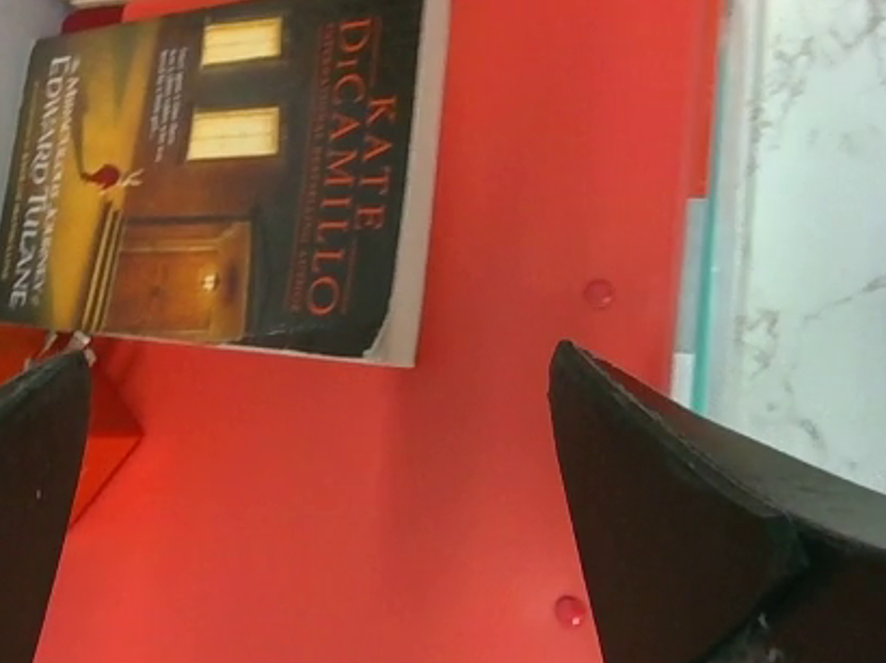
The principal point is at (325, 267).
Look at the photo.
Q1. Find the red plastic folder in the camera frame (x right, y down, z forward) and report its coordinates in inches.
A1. (-0.2, 4.1, 10.8)

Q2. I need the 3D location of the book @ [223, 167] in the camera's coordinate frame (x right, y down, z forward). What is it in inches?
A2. (-1.4, -1.4, 11.9)

